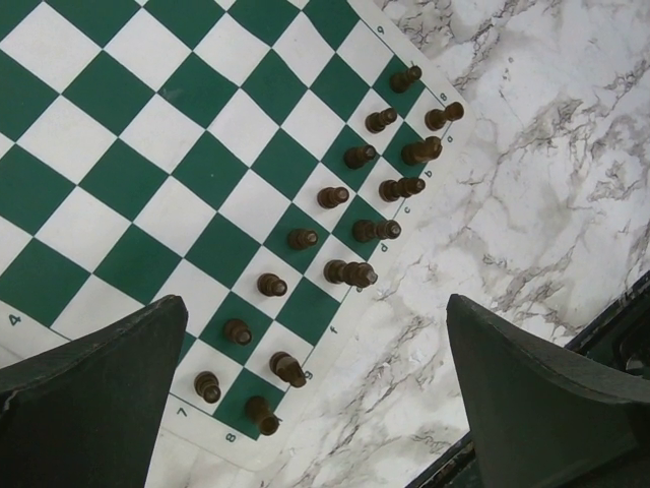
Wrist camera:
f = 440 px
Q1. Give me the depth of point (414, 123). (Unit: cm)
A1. 35.5 cm

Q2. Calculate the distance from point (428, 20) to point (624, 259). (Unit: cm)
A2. 32.9 cm

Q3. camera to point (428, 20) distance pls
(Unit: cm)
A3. 36.2 cm

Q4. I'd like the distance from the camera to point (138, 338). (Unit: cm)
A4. 11.4 cm

